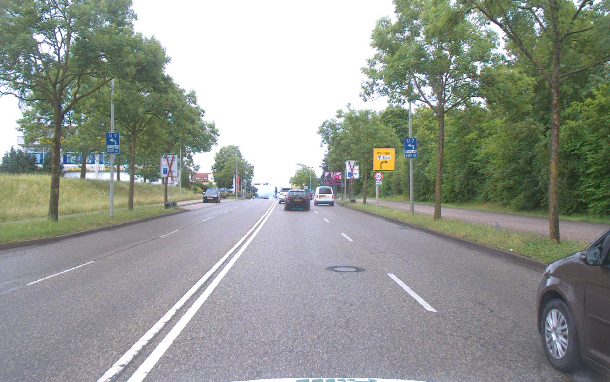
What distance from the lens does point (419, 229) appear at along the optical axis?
20.1 m

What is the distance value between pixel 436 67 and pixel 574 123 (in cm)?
776

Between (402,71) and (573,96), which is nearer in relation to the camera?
(402,71)

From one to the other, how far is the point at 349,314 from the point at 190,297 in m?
2.27

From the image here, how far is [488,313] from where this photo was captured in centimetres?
650

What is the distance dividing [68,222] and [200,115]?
537 inches

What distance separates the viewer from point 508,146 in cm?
3223

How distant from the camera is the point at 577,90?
28138 millimetres

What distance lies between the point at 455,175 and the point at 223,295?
3592cm

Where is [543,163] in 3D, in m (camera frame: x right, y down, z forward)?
(11.62, -1.16, 25.50)

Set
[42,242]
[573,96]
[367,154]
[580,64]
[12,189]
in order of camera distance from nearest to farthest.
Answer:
[580,64]
[42,242]
[573,96]
[12,189]
[367,154]

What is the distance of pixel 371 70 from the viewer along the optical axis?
71.4ft

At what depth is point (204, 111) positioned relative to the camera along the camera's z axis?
3276 centimetres

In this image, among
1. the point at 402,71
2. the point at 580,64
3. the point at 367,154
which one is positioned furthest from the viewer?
the point at 367,154

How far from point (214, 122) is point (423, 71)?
68.9 feet

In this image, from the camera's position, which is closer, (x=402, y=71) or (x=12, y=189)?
(x=402, y=71)

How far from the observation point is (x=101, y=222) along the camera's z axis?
22146 millimetres

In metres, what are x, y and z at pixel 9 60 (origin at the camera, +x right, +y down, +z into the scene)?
(-10.98, -4.42, 18.75)

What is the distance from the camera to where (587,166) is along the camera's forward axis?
22877 mm

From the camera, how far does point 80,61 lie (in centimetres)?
1872

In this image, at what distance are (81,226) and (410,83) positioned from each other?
14.1 metres

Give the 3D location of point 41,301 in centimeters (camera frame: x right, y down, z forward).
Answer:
(-387, 155, 738)

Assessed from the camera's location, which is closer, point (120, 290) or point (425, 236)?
point (120, 290)
